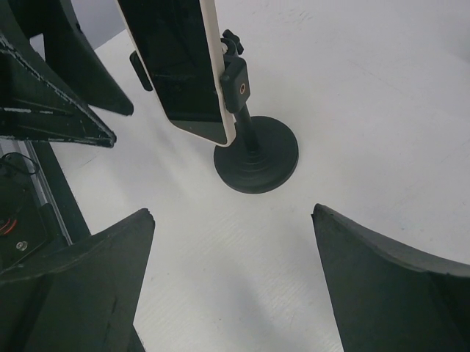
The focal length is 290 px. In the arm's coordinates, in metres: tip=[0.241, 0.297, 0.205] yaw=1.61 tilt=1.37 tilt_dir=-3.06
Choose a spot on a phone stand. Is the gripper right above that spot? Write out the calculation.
Phone stand: at (260, 160)
Spot straight below the gripper: (273, 275)
Gap right in the image ≈ -0.005 m
Gap up in the image ≈ 0.135 m
Image right, in the arm's axes = (cos(yaw), sin(yaw)) = (cos(1.61), sin(1.61)) = (-0.039, 0.999)
Image up, in the arm's axes = (-sin(yaw), cos(yaw)) = (-0.999, -0.039)
Move = gap right × image right + gap up × image up = -0.005 × (-0.039, 0.999) + 0.135 × (-0.999, -0.039) = (-0.135, -0.010) m
Target = tip + move = (0.241, 0.297) + (-0.135, -0.010) = (0.106, 0.287) m
Distance to move = √((-0.135)² + (-0.010)²) = 0.135 m
Lined up (within 0.02 m)? 0.135 ≥ 0.02, so no
